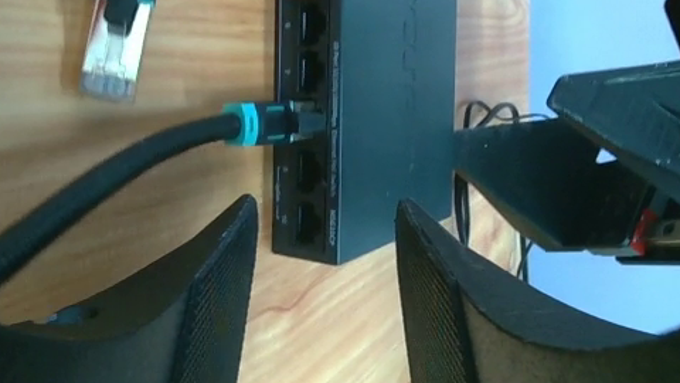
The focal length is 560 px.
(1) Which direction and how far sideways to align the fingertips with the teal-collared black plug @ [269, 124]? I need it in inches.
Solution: 0.6 inches left
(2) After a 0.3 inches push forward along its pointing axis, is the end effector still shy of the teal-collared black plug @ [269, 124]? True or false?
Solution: true
